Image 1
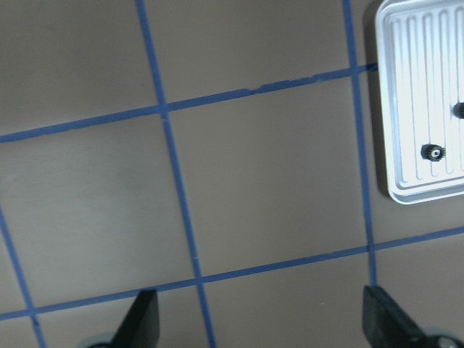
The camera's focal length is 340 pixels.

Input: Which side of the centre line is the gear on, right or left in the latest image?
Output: Right.
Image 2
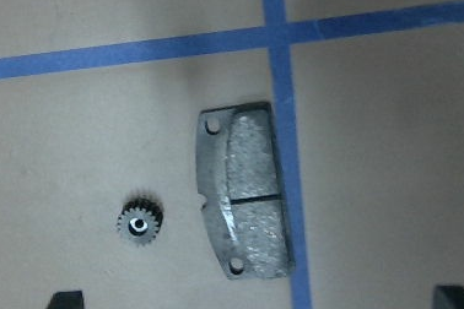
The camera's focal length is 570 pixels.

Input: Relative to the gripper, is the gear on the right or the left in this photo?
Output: Left.
